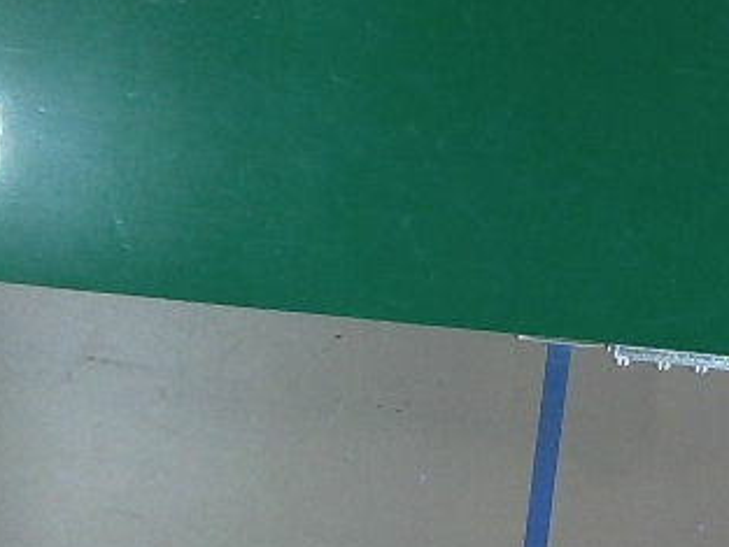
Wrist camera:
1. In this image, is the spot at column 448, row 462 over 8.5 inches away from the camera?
Yep.
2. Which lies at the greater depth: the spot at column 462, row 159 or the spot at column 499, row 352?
The spot at column 499, row 352.
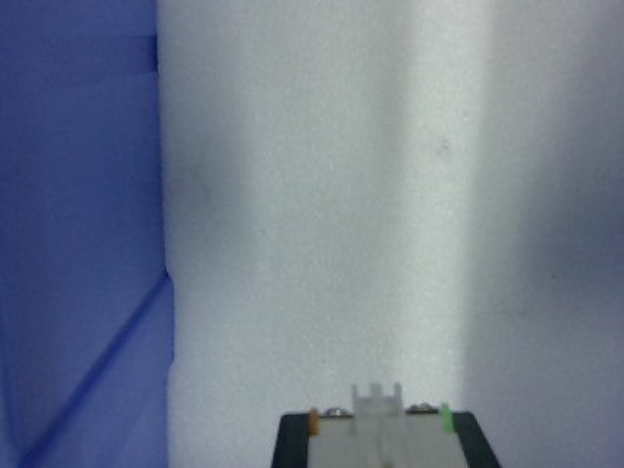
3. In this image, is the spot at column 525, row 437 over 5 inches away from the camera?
Yep.
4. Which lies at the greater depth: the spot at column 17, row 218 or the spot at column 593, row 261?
The spot at column 593, row 261.
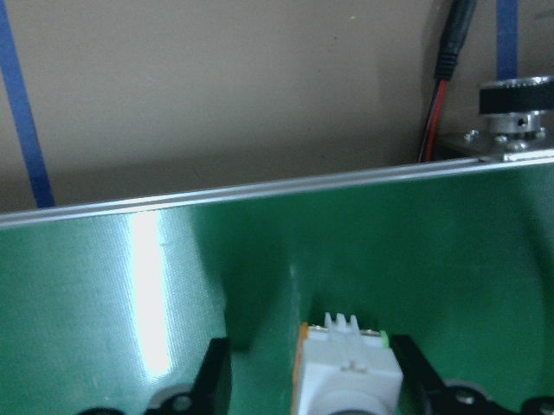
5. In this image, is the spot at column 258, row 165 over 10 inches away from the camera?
Nope.
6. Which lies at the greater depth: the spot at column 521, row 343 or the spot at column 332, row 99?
The spot at column 332, row 99.
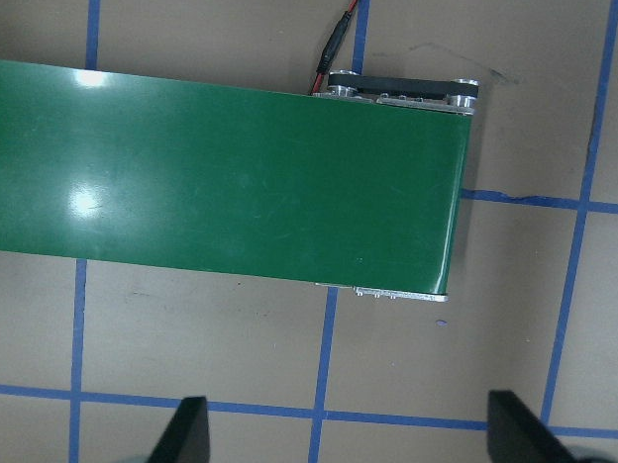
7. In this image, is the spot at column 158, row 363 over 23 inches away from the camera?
Nope.
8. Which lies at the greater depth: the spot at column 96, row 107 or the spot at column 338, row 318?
The spot at column 338, row 318.
